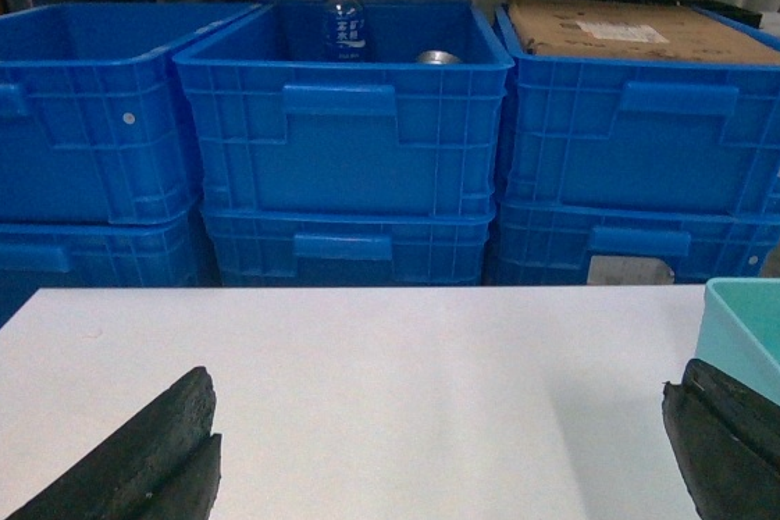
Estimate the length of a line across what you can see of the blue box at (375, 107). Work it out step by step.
True size ≈ 29.1 cm
Endpoints: (192, 103), (498, 110)
Apparent size = sqrt((498 - 192)^2 + (110 - 103)^2) = 306 px
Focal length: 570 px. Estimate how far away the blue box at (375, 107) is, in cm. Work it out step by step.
Distance = focal length * true size / apparent size = 570 * 29.1 / 306 = 54.2 cm
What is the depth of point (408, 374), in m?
0.467
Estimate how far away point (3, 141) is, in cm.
52.3
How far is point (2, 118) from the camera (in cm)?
51.0
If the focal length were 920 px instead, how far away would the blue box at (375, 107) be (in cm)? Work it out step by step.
Distance = focal length * true size / apparent size = 920 * 29.1 / 306 = 87.5 cm
